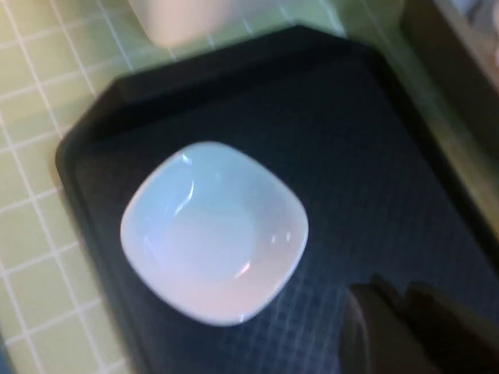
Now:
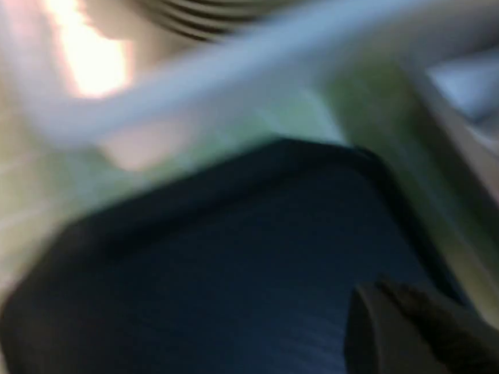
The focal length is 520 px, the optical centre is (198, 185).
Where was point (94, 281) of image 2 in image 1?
[136, 132]
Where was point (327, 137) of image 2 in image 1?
[333, 30]
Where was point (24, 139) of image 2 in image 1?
[66, 11]
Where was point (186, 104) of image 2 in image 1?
out of view
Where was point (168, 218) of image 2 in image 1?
[204, 81]
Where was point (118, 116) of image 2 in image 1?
out of view
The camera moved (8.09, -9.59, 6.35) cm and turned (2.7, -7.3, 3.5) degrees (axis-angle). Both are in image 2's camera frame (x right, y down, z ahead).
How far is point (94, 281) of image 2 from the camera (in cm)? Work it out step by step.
In image 1: (136, 132)
Lens distortion: small
Without the rotation = (136, 132) rotated by (-2.7, 7.3, -3.5) degrees = (200, 159)
Shift in y = 159 - 281 = -122 px
Pixels from centre = 159 - 185 = -26 px
Depth = (focal length * move down - pixels from centre * move ahead) / shift = (520 * (-9.59) - (-26) * 6.35) / (-122) = (-4986.8 - (-165.1)) / (-122) = -4821.7 / (-122) = 39.5 cm
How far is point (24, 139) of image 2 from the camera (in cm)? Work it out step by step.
In image 1: (66, 11)
Lens distortion: small
Without the rotation = (66, 11) rotated by (-2.7, 7.3, -3.5) degrees = (127, 48)
Shift in x = 127 - 24 = 103 px
Pixels from centre = 127 - 198 = -71 px
Depth = (focal length * move right - pixels from centre * move ahead) / shift = (520 * 8.09 - (-71) * 6.35) / 103 = (4206.8 - (-450.85)) / 103 = 4657.65 / 103 = 45.2 cm
